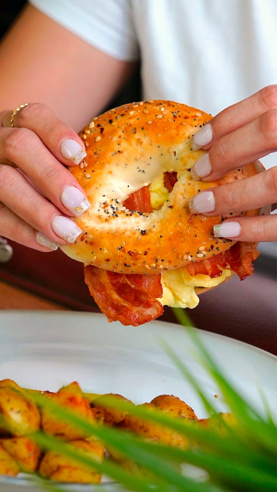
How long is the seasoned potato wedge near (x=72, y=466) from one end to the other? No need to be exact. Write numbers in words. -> four centimetres
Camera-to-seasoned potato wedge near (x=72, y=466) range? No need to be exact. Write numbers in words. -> forty-three centimetres
